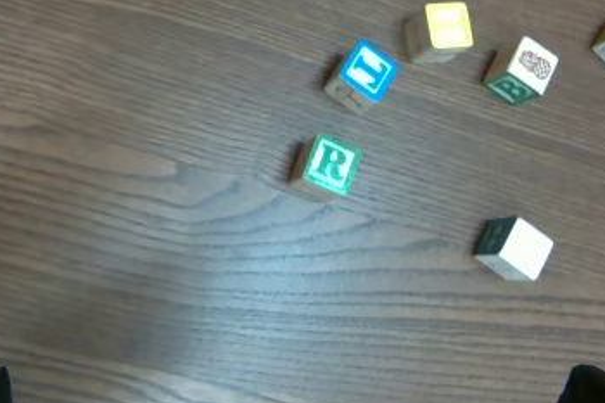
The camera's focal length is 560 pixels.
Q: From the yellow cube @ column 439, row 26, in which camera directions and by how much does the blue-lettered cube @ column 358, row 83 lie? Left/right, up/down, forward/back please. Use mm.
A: 56mm to the left, 41mm down and 17mm back
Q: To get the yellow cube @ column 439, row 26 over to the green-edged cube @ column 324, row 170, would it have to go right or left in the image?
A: left
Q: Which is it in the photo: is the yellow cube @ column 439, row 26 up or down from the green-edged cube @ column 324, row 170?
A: up
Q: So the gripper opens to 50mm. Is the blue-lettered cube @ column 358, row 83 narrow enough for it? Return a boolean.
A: true
